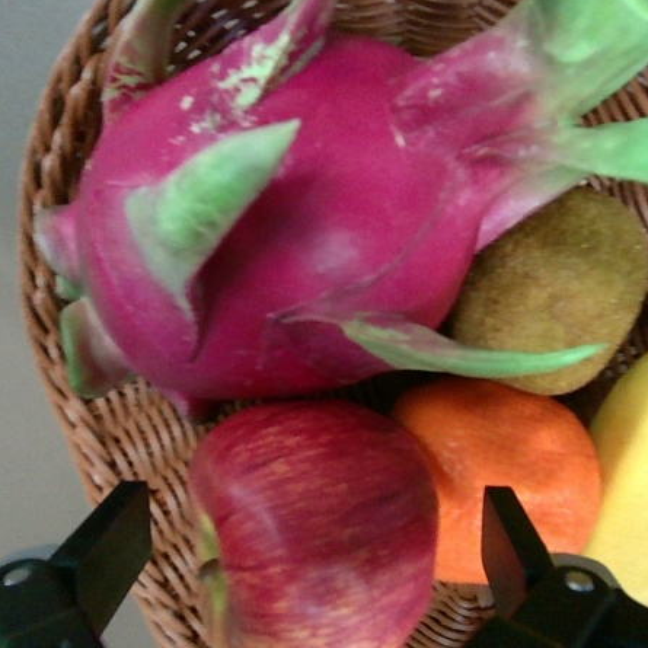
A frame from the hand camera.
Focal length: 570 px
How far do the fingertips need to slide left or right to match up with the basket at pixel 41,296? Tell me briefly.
From here, 9.2 cm to the left.

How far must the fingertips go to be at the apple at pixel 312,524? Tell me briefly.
My estimate: 4.0 cm.

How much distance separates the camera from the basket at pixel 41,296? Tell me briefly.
I'd say 18.5 cm.

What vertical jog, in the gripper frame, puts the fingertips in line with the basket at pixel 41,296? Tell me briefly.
Nudge it 6.3 cm up.

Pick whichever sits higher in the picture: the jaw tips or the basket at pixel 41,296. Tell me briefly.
In the picture, the basket at pixel 41,296 appears higher than the jaw tips.

